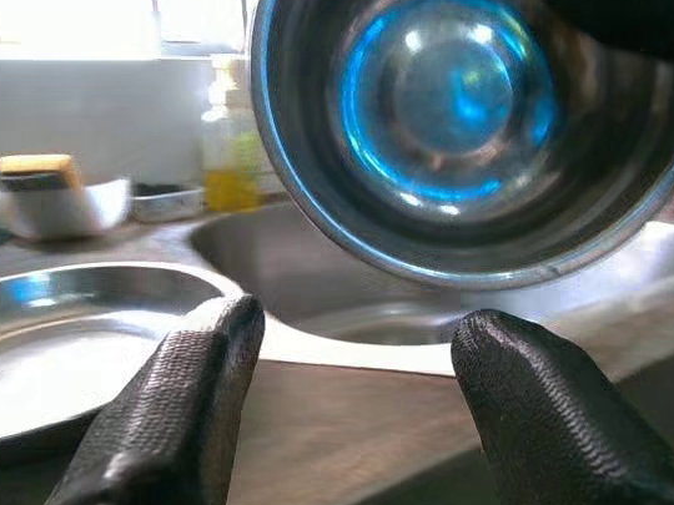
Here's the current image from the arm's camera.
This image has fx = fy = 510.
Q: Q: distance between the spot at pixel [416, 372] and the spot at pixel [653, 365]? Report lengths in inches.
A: About 4.2in apart.
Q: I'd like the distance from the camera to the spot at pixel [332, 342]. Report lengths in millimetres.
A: 262mm or so.
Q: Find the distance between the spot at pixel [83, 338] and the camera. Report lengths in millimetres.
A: The camera is 272mm from the spot at pixel [83, 338].
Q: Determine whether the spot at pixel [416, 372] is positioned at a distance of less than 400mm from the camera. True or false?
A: True
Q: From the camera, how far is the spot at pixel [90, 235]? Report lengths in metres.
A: About 0.518m.
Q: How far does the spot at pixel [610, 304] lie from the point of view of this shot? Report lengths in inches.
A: 11.6in, roughly.
